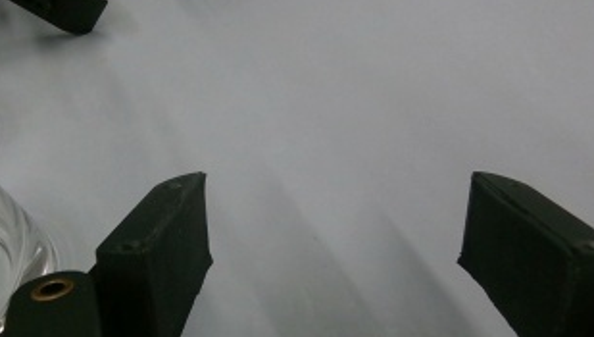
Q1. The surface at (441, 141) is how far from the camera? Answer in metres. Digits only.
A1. 0.150

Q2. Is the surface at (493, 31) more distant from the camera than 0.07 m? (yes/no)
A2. Yes

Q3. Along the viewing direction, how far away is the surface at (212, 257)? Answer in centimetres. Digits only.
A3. 13.1

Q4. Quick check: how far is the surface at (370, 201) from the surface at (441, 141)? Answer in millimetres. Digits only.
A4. 37

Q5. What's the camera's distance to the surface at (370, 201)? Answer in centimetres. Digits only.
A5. 13.9

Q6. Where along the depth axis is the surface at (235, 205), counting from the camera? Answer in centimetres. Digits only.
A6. 14.2

